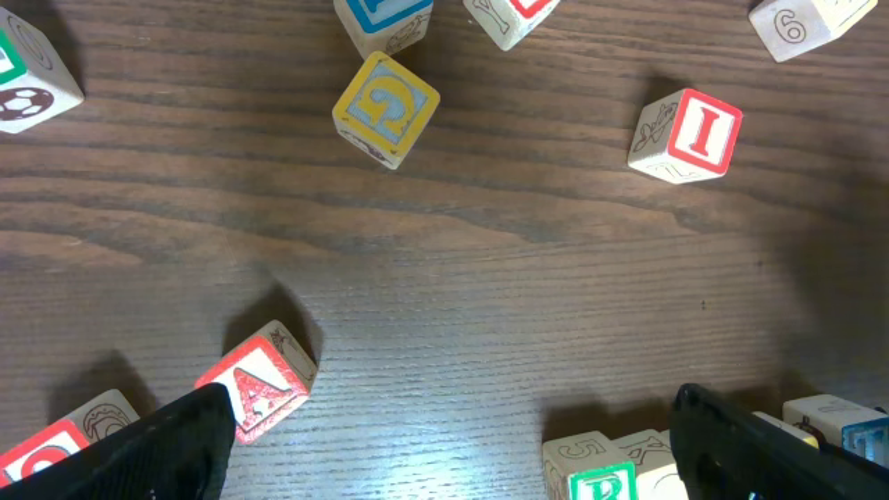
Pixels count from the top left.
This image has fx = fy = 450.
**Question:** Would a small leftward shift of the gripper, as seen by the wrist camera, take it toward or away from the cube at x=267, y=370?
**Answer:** toward

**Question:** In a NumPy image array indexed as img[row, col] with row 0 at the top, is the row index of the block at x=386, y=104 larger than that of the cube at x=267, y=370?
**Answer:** no

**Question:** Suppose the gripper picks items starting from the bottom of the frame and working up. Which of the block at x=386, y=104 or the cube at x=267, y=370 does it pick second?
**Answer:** the block

